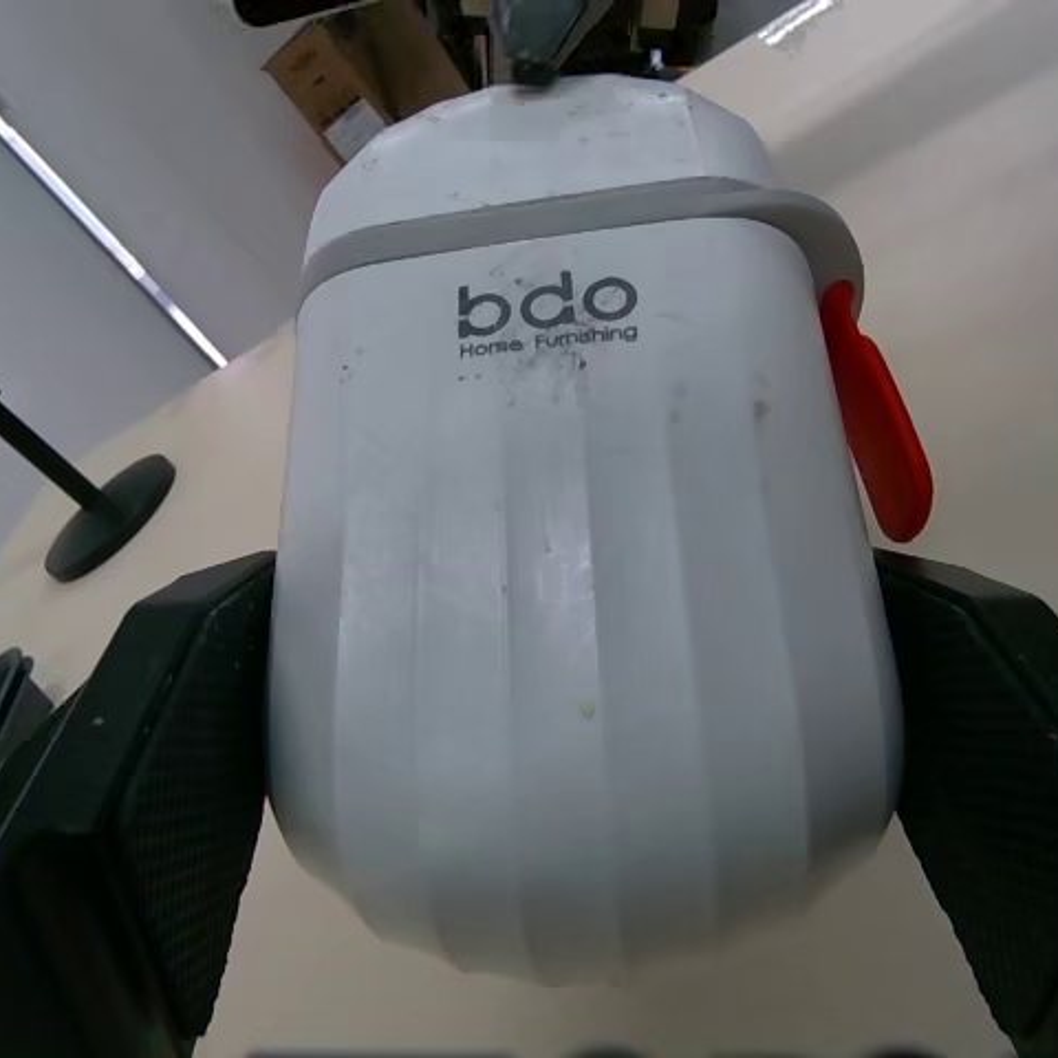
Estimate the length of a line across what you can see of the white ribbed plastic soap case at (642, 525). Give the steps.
Physical size ≈ 5.7 cm
Endpoints: (279, 554), (862, 508)
Size in pixels = √((862 − 279)² + (554 − 508)²) = 585 px
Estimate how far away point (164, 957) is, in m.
0.066
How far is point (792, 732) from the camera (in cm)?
6.9
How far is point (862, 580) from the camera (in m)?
0.078
